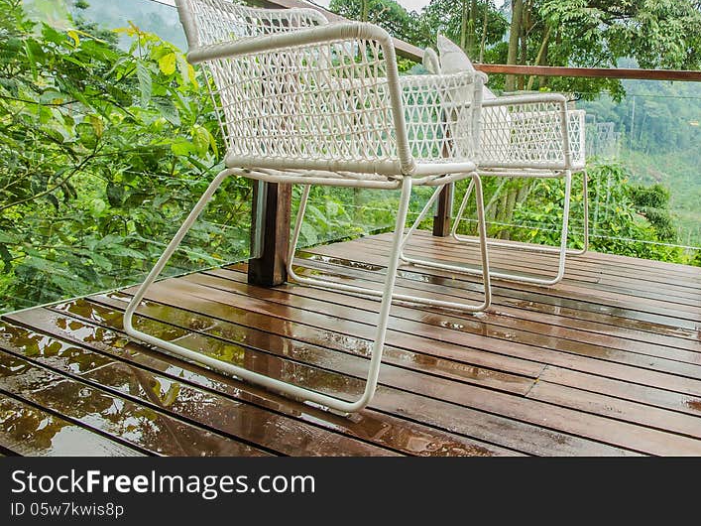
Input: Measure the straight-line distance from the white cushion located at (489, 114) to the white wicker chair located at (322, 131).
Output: 1.12 meters
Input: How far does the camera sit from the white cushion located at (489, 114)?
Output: 2.31 meters
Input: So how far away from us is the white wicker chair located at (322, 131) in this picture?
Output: 1.26 meters
